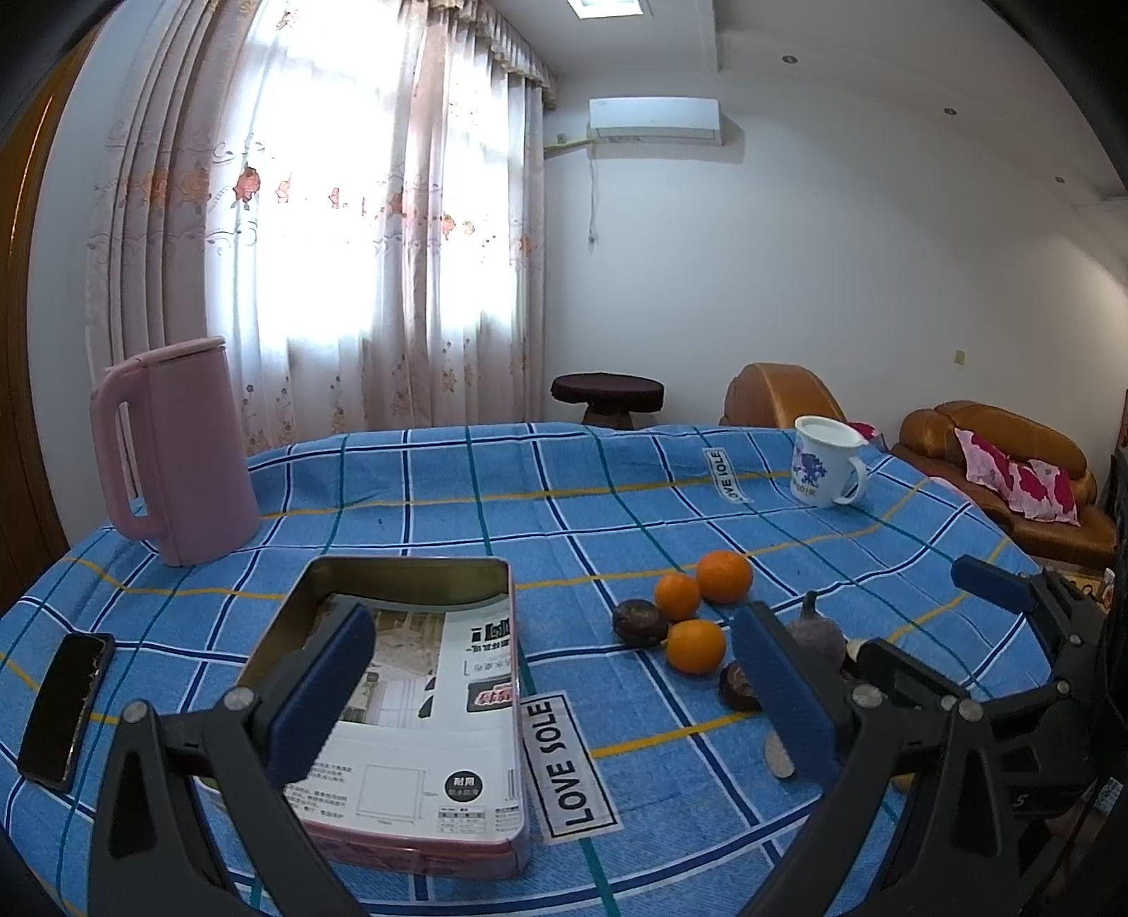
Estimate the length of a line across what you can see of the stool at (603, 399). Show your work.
Real span: about 58.5 cm
Edge pixels: (550, 393), (661, 407)
Apparent span = sqrt((661 - 550)^2 + (407 - 393)^2) = 112 px
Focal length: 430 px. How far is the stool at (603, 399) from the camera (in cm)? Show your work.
Distance from the camera = focal length * real span / apparent span = 430 * 58.5 / 112 = 224.6 cm
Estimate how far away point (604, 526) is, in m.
0.430
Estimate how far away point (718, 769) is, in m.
0.176
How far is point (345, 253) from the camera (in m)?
1.103
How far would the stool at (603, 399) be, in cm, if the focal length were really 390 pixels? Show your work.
Distance from the camera = focal length * real span / apparent span = 390 * 58.5 / 112 = 203.7 cm
